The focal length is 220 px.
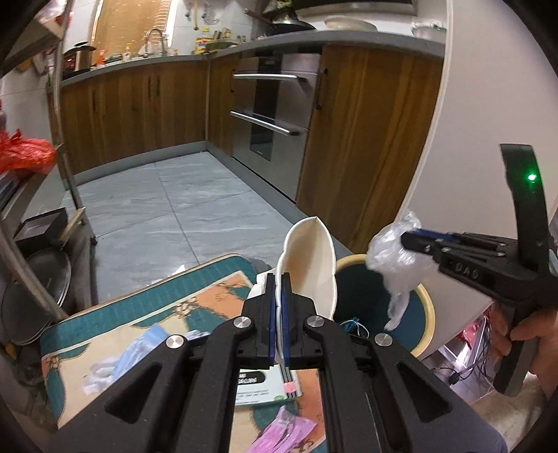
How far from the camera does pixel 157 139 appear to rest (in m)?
1.290

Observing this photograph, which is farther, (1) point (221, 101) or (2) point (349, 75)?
(1) point (221, 101)

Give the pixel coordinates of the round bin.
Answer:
(427, 314)

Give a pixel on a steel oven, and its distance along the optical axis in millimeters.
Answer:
(275,104), 784 millimeters

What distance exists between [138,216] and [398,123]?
3.558ft

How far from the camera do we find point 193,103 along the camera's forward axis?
128.9 cm

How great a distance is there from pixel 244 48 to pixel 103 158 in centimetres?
116.9

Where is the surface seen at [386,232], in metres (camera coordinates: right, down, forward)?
(0.118, 0.004, 0.211)

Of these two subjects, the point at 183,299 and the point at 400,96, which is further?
the point at 400,96

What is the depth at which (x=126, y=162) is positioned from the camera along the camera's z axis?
3.995 feet

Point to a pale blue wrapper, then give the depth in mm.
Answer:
[140,347], 221 mm

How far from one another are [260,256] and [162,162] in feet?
3.806

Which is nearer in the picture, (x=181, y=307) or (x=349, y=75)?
(x=181, y=307)

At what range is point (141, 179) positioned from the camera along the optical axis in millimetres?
1152

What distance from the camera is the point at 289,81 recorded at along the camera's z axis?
67.6 centimetres

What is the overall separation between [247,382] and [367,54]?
0.766 meters

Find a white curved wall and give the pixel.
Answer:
(488,104)

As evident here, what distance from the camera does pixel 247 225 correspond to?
3.013 ft

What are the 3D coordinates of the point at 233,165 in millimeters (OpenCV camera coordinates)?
(-263, -388, 1267)

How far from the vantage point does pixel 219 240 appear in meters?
0.825

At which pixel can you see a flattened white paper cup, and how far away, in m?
[310,265], 0.143 m

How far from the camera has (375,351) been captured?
6.0 cm

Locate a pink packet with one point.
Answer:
[282, 432]
